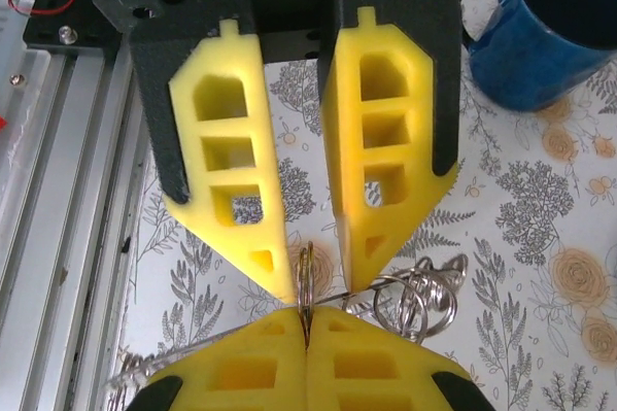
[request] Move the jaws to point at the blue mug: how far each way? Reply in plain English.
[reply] That's 15.7 cm to the right and 4.7 cm up.
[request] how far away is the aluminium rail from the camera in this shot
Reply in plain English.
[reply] Roughly 27.4 cm from the viewpoint.
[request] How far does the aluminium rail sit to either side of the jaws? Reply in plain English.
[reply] Around 17.1 cm to the left.
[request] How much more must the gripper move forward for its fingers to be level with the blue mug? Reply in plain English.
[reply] 19.9 cm or so.
